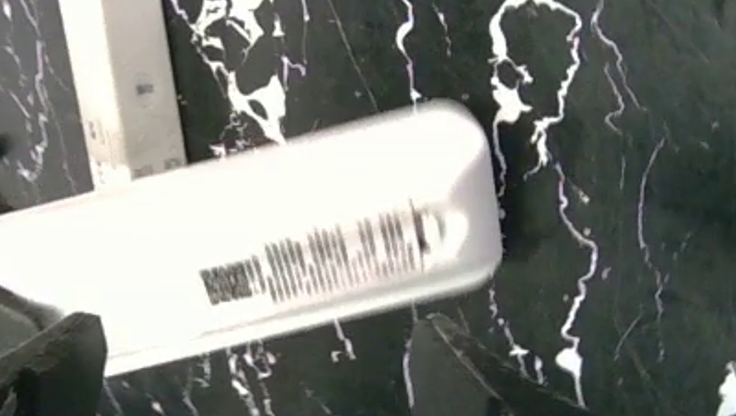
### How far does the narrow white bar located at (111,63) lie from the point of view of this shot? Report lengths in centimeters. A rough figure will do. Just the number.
27

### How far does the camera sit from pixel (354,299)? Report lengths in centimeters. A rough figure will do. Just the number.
19

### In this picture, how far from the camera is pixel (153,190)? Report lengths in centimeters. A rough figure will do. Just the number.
19

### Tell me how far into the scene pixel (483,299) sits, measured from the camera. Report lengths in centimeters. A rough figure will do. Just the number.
23

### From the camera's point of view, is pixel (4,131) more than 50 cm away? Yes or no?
No

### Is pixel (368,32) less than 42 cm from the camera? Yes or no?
Yes

